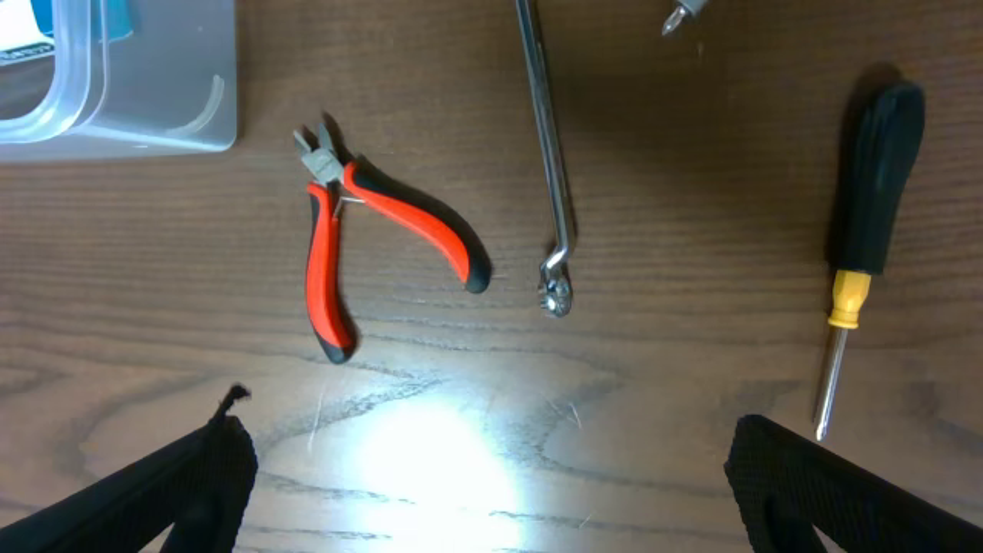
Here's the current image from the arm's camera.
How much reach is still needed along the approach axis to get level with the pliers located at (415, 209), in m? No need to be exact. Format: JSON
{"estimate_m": 0.14}
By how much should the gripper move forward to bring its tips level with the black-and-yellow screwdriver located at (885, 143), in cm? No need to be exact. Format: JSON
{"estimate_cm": 13}
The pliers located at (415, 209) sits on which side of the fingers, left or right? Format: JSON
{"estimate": "left"}
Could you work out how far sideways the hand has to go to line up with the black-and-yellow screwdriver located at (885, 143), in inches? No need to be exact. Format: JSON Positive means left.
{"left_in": -6}
